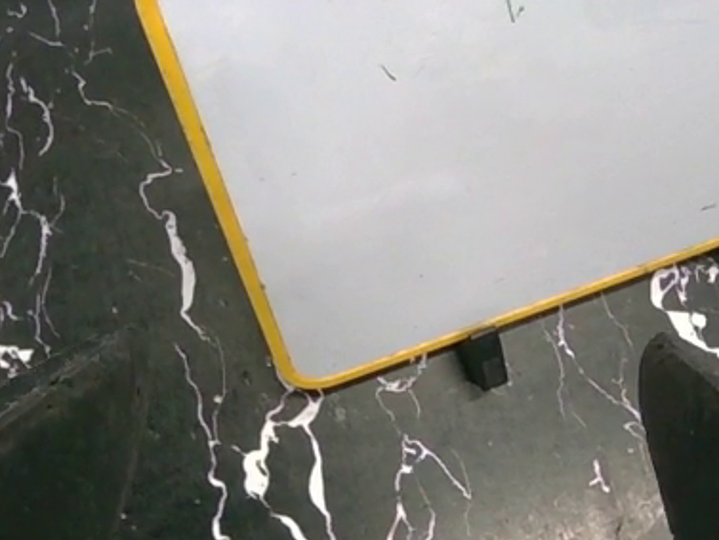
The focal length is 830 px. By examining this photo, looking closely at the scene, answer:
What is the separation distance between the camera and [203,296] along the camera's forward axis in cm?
39.4

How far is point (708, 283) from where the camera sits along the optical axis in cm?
40.5

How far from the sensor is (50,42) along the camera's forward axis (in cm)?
41.1

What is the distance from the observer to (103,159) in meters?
0.40

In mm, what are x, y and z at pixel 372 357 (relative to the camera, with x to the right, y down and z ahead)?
(7, 38, 365)

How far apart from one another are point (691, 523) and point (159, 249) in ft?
1.03

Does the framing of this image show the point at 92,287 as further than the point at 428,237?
Yes

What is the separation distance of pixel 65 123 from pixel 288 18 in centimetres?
20.3

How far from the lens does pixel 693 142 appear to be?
33.3cm

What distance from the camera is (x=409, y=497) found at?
38.2 centimetres

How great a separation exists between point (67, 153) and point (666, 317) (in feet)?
0.99

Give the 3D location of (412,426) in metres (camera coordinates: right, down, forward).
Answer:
(0.026, 0.073, 0.388)

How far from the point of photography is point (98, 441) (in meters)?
0.13

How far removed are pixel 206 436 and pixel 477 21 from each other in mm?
224

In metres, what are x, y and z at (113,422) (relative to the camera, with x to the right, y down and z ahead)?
(-0.039, 0.024, 0.135)

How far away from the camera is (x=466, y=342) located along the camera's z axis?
0.37 m

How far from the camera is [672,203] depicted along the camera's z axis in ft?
1.16

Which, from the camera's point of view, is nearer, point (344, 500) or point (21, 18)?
point (344, 500)

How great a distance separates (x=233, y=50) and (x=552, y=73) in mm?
113

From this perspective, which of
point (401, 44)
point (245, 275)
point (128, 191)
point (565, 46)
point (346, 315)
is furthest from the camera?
point (128, 191)

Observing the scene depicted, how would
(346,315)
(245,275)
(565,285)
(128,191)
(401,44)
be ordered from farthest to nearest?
(128,191) → (565,285) → (346,315) → (245,275) → (401,44)

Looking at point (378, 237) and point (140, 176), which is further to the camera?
point (140, 176)

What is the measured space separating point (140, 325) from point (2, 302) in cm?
6.4
